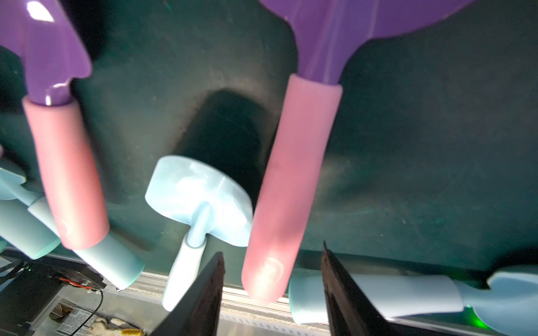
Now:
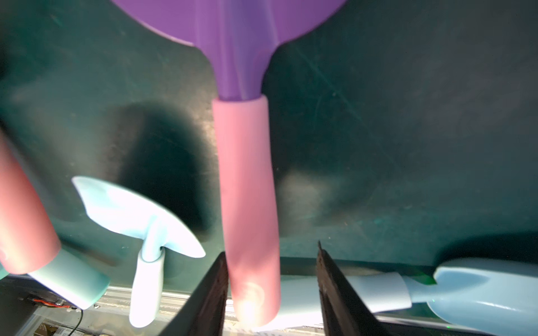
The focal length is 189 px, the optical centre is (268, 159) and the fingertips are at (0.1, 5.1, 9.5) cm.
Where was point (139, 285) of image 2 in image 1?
[178, 270]
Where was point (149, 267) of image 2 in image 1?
[191, 253]
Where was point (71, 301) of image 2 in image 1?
[108, 281]
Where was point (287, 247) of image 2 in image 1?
[334, 241]
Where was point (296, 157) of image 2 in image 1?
[371, 150]
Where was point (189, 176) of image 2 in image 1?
[252, 164]
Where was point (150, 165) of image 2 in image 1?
[217, 151]
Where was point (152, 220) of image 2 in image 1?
[203, 206]
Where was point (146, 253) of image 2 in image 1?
[192, 238]
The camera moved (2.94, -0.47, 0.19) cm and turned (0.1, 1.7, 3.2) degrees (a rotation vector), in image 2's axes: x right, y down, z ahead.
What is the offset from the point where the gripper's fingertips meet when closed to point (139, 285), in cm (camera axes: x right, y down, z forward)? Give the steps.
In image 1: (178, 270)
Lens distortion: small
Corrected for the turn = (178, 270) rotated by (-0.1, -1.7, -3.2) degrees = (177, 277)
Disparity in x = 177 - 139 = 38 px
Pixels from centre = 177 - 268 = -91 px
Depth = (focal length * move right - pixels from centre * move ahead) / disparity = (189 * 2.94 - (-91) * 0.19) / 38 = (555.66 - (-17.29)) / 38 = 572.95 / 38 = 15.1 cm
Right of the camera: about -10.4 cm
Down from the camera: about 9.4 cm
Offset = (right, down, depth) - fingertips = (-10.4, 9.4, 15.1) - (0.1, 5.1, 9.5) = (-10.5, 4.3, 5.6) cm
Between the fingers? no
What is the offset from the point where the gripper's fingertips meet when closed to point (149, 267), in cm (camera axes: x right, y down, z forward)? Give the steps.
In image 1: (191, 253)
Lens distortion: small
Corrected for the turn = (191, 253) rotated by (-0.1, -1.7, -3.2) degrees = (190, 259)
Disparity in x = 190 - 149 = 41 px
Pixels from centre = 190 - 268 = -78 px
Depth = (focal length * move right - pixels from centre * move ahead) / disparity = (189 * 2.94 - (-78) * 0.19) / 41 = (555.66 - (-14.82)) / 41 = 570.48 / 41 = 13.9 cm
Right of the camera: about -8.8 cm
Down from the camera: about 7.4 cm
Offset = (right, down, depth) - fingertips = (-8.8, 7.4, 13.9) - (0.1, 5.1, 9.5) = (-8.9, 2.3, 4.4) cm
Between the fingers? no
